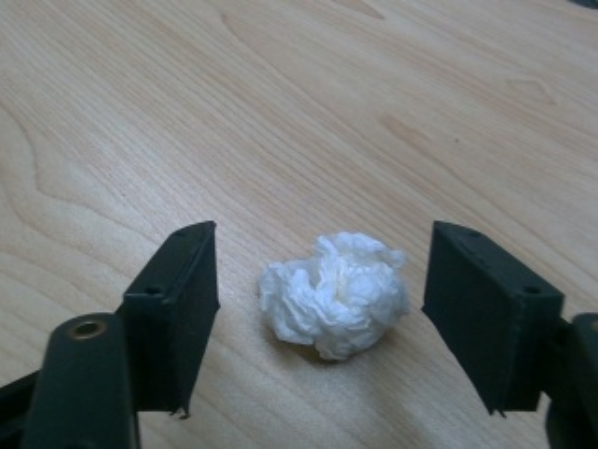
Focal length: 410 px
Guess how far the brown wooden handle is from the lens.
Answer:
Not in frame
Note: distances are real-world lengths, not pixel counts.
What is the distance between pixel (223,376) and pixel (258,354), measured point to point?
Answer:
12mm
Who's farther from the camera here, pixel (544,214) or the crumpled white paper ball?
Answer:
Pixel (544,214)
